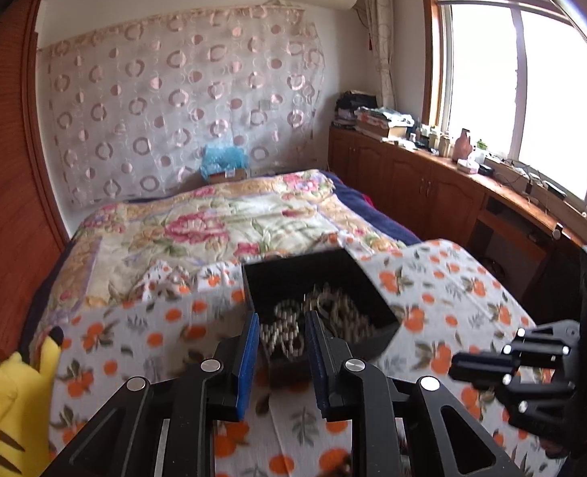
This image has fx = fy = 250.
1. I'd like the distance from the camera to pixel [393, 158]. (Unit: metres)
It's 1.557 metres away.
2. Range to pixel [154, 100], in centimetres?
I'd estimate 141.7 centimetres.
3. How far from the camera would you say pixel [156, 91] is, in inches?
54.7 inches or so.
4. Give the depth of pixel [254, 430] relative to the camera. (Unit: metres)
I'd estimate 0.165 metres.
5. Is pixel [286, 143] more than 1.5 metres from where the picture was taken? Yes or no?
yes
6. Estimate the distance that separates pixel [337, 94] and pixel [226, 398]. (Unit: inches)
It comes to 94.3 inches.
